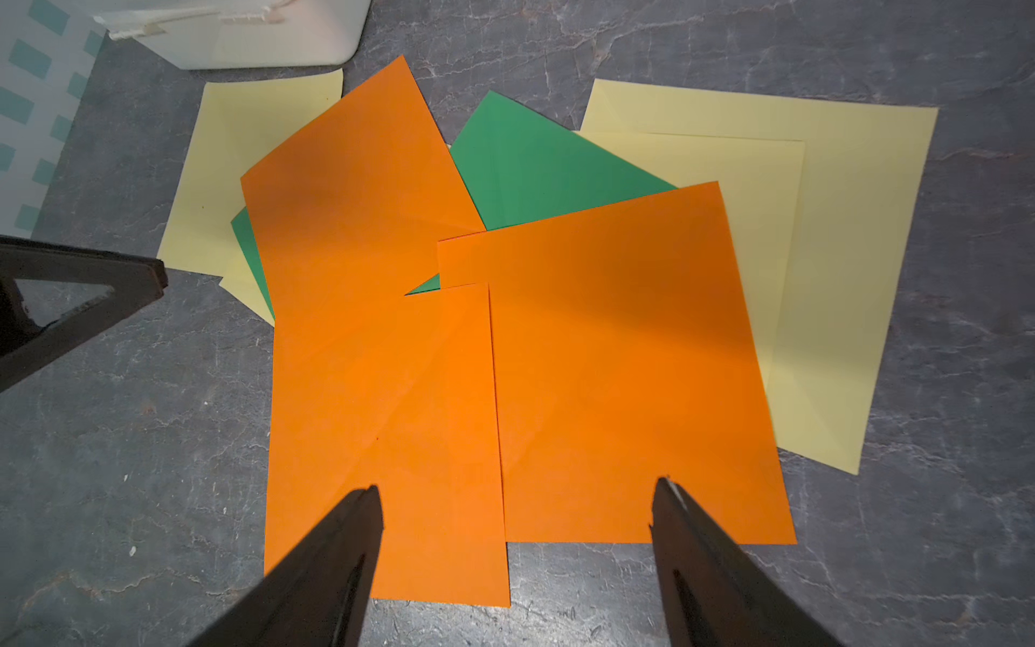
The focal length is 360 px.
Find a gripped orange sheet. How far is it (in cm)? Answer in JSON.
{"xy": [630, 396], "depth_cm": 21.9}
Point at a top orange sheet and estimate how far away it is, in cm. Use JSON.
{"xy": [357, 196], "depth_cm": 30.6}
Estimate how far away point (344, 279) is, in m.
0.295
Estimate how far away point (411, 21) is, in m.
0.325
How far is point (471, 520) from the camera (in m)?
0.233
